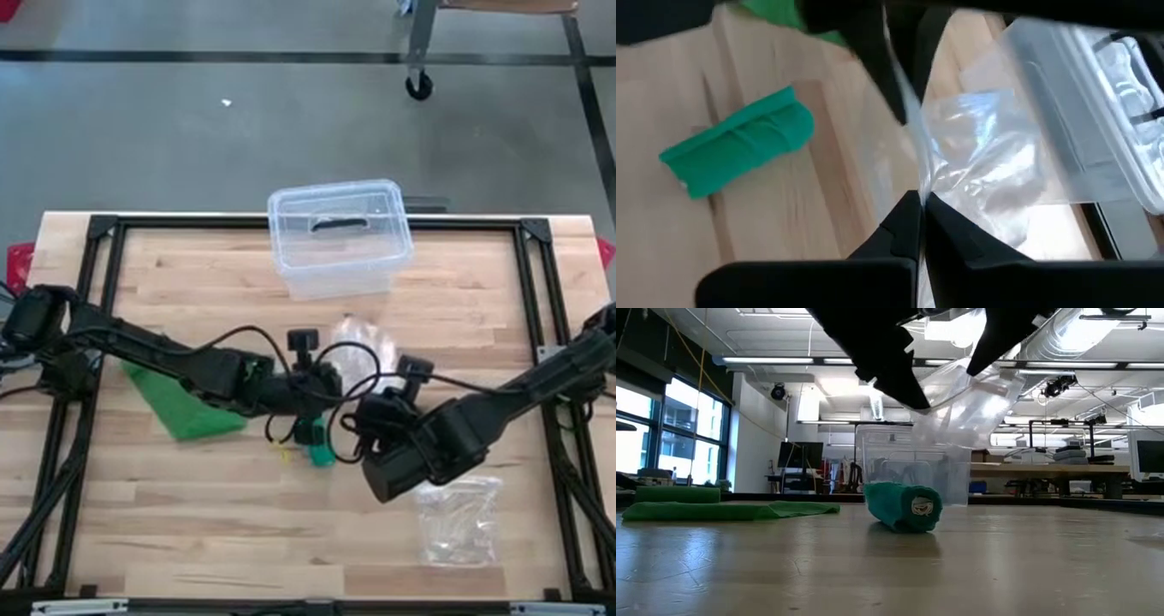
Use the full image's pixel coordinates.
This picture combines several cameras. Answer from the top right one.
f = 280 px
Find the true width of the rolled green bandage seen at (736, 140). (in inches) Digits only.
1.6
